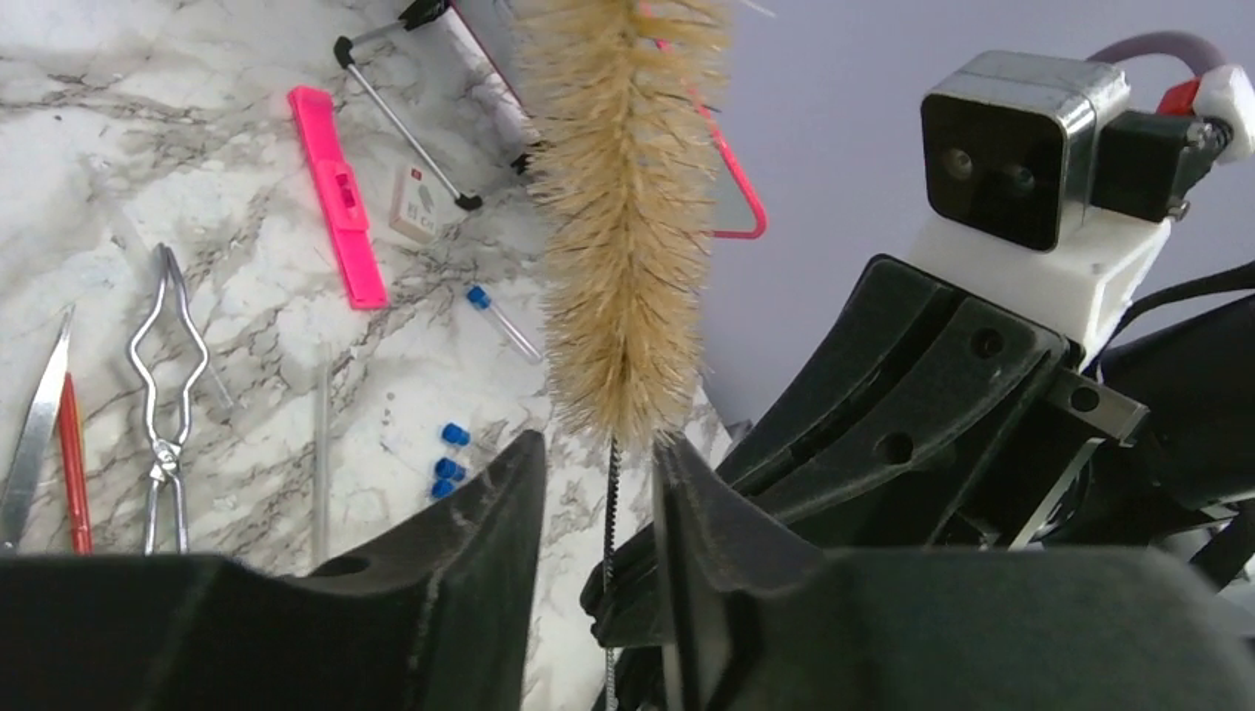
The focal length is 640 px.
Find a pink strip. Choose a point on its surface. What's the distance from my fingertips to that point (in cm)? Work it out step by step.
Where the fingertips would meet: at (602, 444), depth ≈ 14.9 cm
Pink strip: at (311, 102), depth ≈ 43.8 cm
Forward = object depth - fingertip depth = 43.8 - 14.9 = 28.9 cm
Right of the fingertips ≈ -21.5 cm
Down from the fingertips ≈ -19.8 cm
Distance = sqrt(forward^2 + right^2 + down^2) = sqrt(28.9^2 + (-21.5)^2 + (-19.8)^2) = 41.1 cm
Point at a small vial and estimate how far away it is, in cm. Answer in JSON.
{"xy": [477, 295], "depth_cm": 51.2}
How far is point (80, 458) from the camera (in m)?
0.283
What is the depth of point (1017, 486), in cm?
16.6
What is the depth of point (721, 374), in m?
0.794
